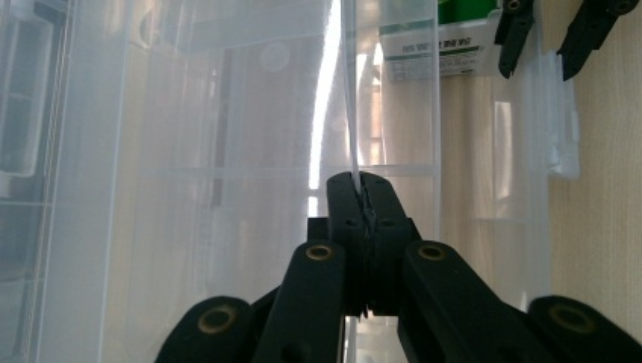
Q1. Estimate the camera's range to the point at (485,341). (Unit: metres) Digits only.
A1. 0.05

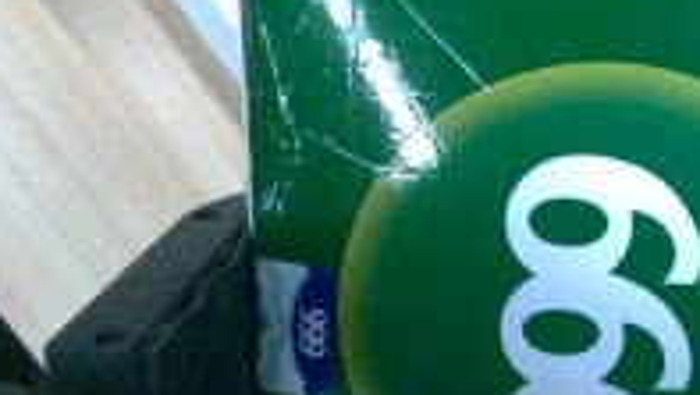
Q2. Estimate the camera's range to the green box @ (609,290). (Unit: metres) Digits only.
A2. 0.08

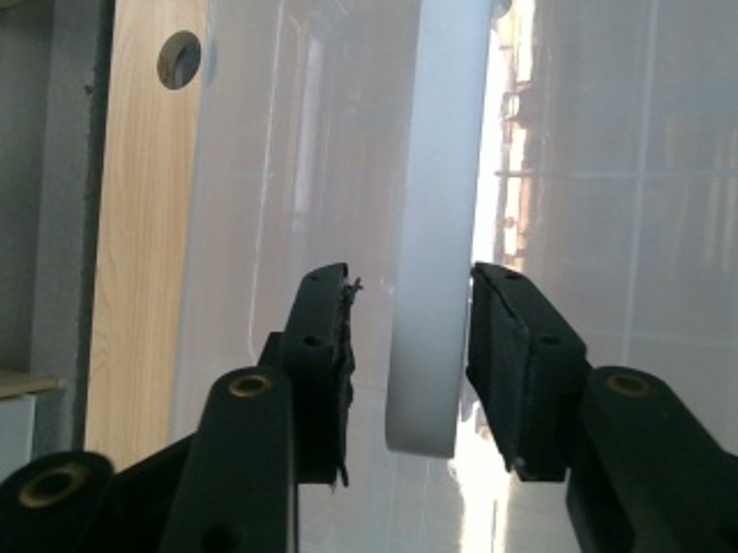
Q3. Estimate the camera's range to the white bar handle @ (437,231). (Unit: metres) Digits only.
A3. 0.07

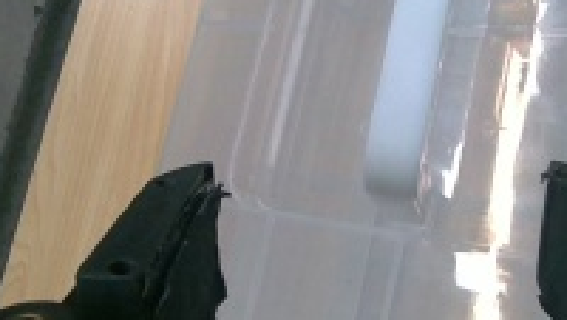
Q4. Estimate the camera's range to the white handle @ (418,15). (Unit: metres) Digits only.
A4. 0.14

